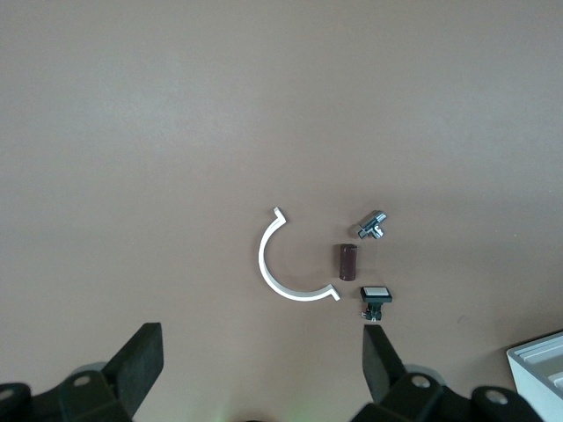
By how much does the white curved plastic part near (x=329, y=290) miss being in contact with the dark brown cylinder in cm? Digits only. 2.1
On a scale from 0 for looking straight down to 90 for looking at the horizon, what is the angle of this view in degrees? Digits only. 10
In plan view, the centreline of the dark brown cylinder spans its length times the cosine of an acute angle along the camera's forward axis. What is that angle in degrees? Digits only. 1
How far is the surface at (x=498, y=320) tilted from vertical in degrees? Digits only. 90
